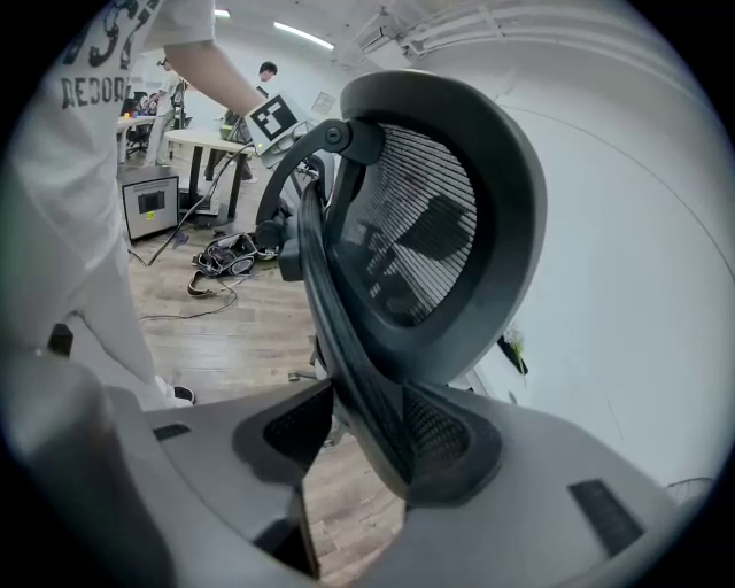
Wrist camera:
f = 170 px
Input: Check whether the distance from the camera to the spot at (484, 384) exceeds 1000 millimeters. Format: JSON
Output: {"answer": false}
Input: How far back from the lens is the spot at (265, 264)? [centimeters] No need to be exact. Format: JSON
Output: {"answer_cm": 126}
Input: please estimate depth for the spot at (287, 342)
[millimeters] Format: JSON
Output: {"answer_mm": 966}
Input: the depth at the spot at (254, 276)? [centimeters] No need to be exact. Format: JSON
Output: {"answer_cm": 113}
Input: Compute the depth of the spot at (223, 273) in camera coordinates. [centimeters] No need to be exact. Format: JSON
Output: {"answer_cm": 99}
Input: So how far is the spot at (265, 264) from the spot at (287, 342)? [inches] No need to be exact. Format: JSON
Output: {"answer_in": 27}
